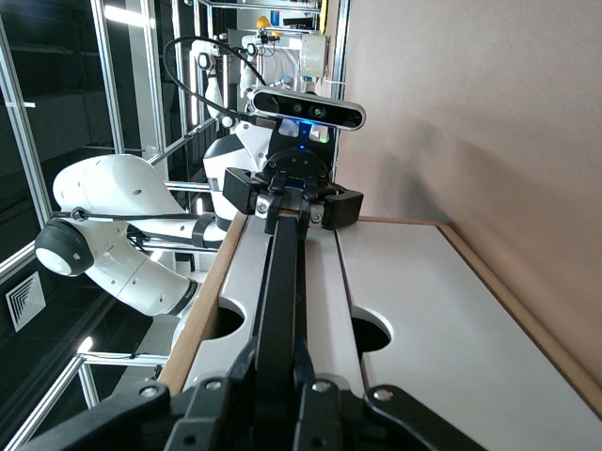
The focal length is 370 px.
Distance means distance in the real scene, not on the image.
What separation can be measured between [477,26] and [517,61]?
90 mm

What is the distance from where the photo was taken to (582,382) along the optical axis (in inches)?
6.38

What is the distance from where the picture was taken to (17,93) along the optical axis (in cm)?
126.9

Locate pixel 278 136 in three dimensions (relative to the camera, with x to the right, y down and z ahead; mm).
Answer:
(-23, -84, 340)

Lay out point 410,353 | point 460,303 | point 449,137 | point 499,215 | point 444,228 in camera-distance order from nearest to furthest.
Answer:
point 410,353, point 460,303, point 499,215, point 444,228, point 449,137

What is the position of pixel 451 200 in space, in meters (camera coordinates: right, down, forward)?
(0.142, -0.025, 0.347)

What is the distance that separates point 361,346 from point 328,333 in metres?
0.029

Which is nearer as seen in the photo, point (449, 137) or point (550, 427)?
point (550, 427)

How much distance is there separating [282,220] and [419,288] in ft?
0.329

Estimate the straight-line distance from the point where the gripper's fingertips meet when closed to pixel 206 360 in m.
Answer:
0.034

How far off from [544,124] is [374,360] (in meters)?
0.176

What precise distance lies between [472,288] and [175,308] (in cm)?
69.3

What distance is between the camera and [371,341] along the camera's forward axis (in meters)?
0.205

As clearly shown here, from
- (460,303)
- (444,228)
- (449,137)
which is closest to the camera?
(460,303)

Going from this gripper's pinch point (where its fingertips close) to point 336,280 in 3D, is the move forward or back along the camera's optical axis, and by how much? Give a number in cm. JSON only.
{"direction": "forward", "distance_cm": 7.1}

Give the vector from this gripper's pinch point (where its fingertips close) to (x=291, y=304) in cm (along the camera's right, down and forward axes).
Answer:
(0.5, -2.4, 0.2)

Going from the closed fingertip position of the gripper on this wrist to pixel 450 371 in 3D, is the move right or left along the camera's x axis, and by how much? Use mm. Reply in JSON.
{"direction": "right", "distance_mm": 78}

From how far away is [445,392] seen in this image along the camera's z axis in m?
0.156

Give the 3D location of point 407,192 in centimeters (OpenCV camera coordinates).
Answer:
(14.1, -4.7, 49.2)

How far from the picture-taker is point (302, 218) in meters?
0.268

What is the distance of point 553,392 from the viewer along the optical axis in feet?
0.515

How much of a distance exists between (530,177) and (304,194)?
0.154 meters

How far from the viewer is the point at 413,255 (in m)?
0.274

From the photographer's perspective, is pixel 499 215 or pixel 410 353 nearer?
pixel 410 353

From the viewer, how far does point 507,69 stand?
10.44 inches

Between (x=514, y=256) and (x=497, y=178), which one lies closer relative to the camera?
(x=514, y=256)

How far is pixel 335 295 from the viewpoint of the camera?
219 millimetres
